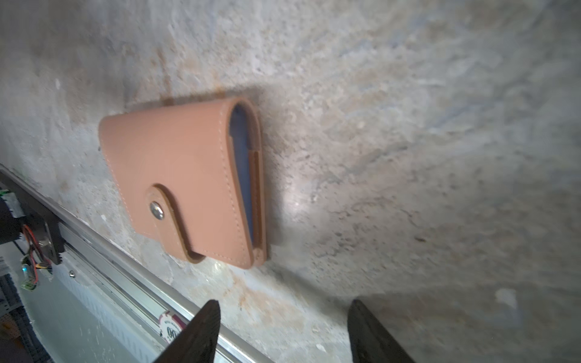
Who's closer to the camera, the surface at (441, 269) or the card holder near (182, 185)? the surface at (441, 269)
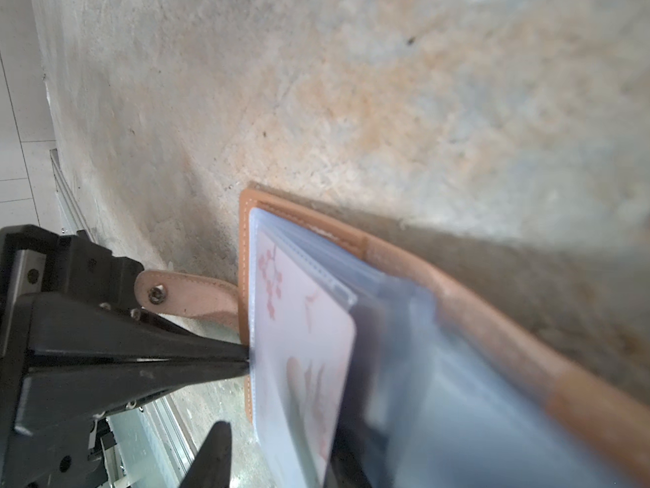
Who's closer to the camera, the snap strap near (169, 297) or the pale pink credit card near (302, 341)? the pale pink credit card
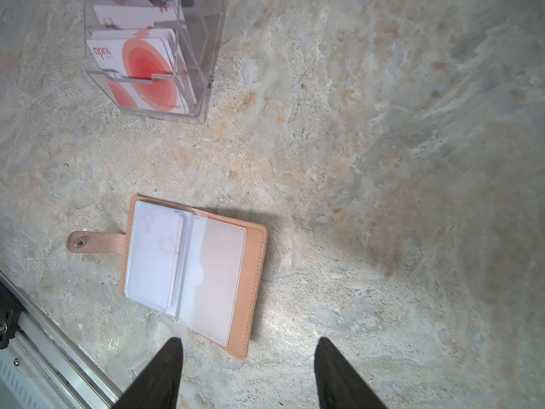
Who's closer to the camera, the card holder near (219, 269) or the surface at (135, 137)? the card holder near (219, 269)
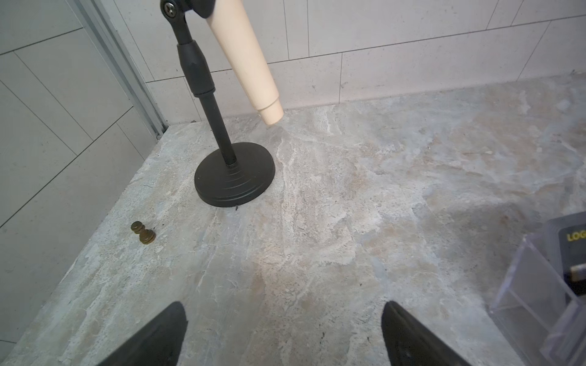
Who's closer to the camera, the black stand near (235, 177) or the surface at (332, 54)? the black stand near (235, 177)
